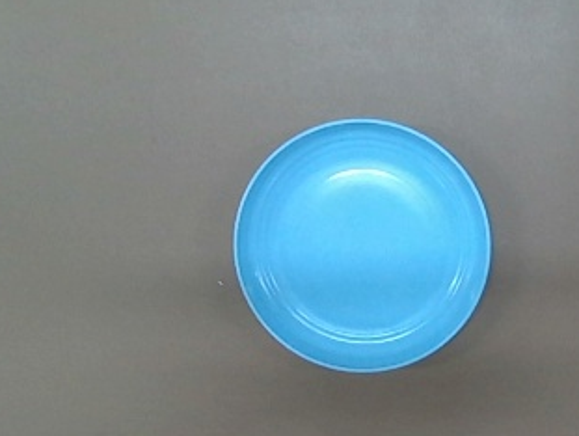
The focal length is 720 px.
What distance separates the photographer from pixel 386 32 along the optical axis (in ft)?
1.811

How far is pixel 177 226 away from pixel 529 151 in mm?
285

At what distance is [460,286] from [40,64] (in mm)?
370

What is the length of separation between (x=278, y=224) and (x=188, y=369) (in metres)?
0.146

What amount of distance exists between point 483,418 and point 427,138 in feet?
0.775

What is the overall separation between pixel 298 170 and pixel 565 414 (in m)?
0.296

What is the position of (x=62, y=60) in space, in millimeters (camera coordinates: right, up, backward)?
(-172, 121, -597)

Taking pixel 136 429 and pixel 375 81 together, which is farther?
pixel 136 429

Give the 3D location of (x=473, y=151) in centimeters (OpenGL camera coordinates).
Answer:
(14.4, 5.2, -55.2)

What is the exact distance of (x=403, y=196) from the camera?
55.9 cm

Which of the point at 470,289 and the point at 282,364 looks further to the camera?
the point at 282,364

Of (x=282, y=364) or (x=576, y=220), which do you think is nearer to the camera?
(x=576, y=220)

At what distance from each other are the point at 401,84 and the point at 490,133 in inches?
3.10

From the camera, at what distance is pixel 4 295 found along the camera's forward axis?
2.066 ft

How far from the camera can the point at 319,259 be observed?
0.575m

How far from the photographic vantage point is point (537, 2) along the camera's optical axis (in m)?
0.531

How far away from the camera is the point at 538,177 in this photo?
0.546 m

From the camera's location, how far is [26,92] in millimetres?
605

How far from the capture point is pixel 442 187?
1.805ft

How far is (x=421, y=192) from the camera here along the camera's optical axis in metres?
0.556

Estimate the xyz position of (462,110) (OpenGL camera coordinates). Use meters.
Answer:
(0.134, 0.083, -0.550)
